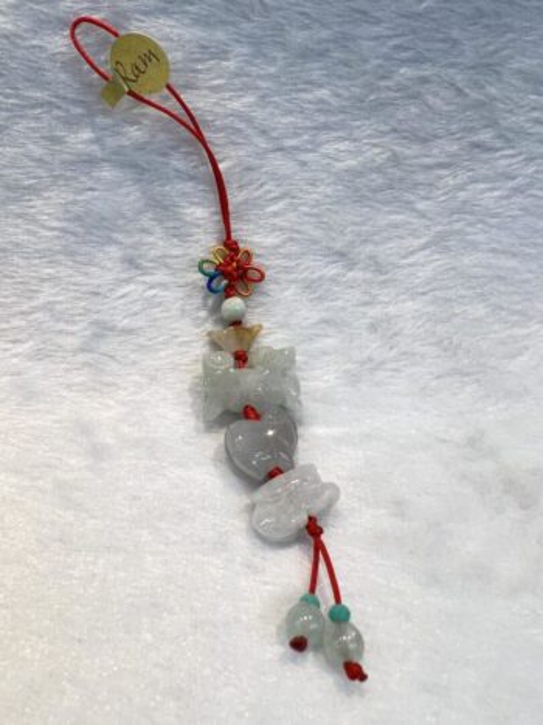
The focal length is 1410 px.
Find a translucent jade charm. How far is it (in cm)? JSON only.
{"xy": [250, 381], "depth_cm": 34.8}
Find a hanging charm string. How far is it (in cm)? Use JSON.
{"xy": [238, 346], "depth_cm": 35.8}
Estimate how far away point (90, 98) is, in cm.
36.3
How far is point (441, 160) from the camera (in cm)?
37.7
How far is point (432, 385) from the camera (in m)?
0.362
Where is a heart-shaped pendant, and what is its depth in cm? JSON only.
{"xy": [262, 443], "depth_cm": 33.9}
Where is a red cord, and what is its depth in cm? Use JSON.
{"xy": [162, 109], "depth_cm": 36.2}
